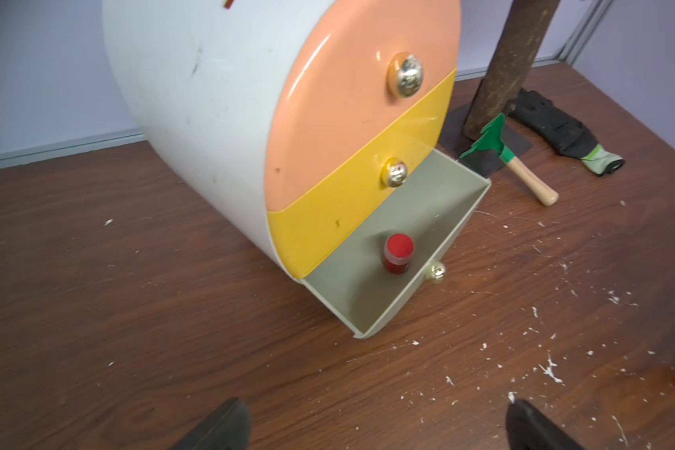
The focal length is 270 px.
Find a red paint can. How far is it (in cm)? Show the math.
Pixel: (400, 246)
Opposite edges: (394, 273), (402, 233)
Size in the image = sqrt((402 - 394)^2 + (273 - 233)^2) = 41 px
Real size: about 4.4 cm
Distance from the camera = focal length * real size / size in the image = 270 * 4.4 / 41 = 29.0 cm
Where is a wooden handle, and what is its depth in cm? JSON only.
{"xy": [545, 193], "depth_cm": 41.2}
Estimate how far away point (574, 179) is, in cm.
46.2
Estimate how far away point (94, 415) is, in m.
0.24
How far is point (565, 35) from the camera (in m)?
0.63
